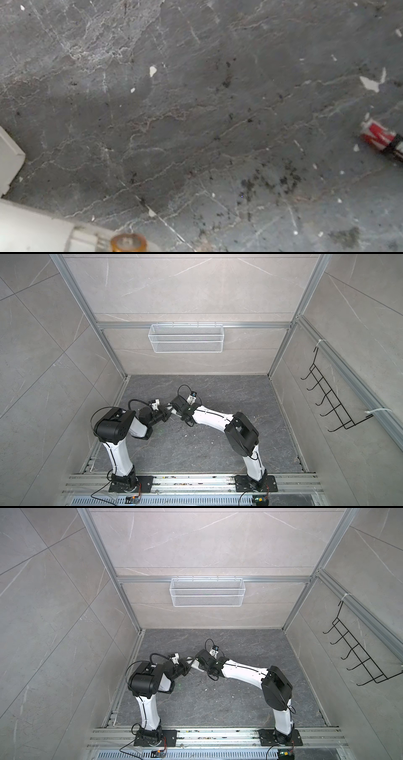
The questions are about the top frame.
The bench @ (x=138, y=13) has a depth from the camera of 204 mm.
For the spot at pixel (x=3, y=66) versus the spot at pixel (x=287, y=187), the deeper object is the spot at pixel (x=3, y=66).
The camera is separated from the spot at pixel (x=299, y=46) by 188 mm.
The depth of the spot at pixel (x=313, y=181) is 181 mm.
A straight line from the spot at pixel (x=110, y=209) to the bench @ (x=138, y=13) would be 116 mm long.
